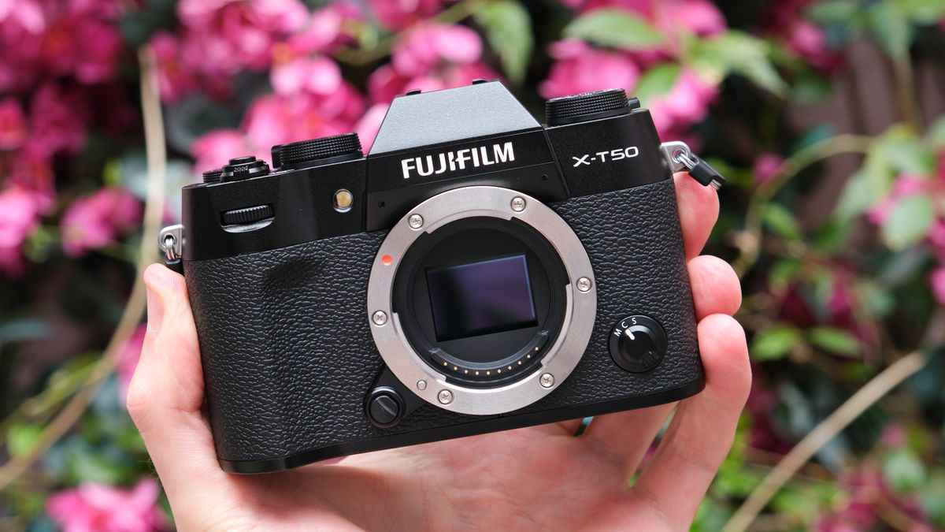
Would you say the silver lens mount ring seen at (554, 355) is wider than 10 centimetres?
No
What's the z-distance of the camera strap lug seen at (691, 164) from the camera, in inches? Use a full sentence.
Looking through the camera, the camera strap lug seen at (691, 164) is about 14.2 inches away.
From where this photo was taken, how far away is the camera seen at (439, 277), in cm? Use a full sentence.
The range from the camera to the camera seen at (439, 277) is 35.4 centimetres.
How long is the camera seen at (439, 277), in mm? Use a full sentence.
Physically, the camera seen at (439, 277) is about 134 millimetres in length.
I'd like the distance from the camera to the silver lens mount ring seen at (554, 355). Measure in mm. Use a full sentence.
The distance between the lens and the silver lens mount ring seen at (554, 355) is 354 millimetres.
